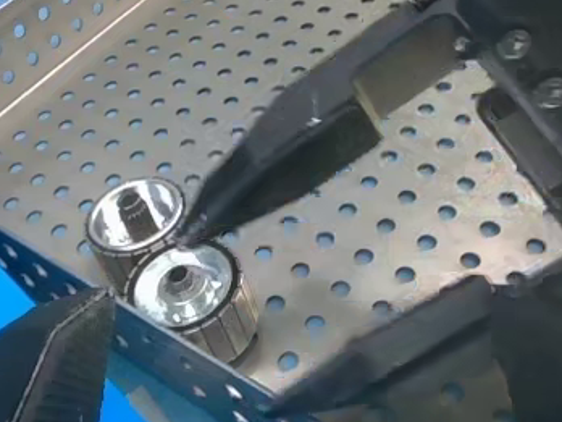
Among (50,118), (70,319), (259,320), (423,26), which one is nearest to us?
(70,319)

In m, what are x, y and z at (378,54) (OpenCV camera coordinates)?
(0.019, -0.030, 0.126)

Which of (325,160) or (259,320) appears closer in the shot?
(325,160)

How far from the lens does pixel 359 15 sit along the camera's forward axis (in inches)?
11.85

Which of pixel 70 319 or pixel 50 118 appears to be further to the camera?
pixel 50 118

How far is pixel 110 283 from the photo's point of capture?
0.211m

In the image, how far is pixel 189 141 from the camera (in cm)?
25.7

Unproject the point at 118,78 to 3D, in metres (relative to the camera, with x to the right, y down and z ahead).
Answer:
(-0.075, -0.061, 0.291)

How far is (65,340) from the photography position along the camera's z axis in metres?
0.079

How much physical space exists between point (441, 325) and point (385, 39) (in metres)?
0.056

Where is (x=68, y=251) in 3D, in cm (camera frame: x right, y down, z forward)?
(-7.7, 1.5, 22.3)

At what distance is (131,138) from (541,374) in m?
0.205

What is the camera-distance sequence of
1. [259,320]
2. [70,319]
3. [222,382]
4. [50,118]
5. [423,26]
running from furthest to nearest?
[50,118] > [259,320] > [222,382] > [423,26] > [70,319]

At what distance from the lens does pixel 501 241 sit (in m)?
0.205

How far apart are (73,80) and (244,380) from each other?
20.6 centimetres

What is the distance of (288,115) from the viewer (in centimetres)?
13.1

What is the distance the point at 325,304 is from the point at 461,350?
0.277 feet

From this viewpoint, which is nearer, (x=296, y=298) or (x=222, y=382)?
(x=222, y=382)

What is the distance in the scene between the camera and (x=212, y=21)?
1.032 feet

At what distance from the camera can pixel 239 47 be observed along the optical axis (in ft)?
0.971

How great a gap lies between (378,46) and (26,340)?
8.6 centimetres

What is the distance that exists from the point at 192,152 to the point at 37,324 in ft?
0.575

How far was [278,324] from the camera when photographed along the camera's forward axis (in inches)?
7.50
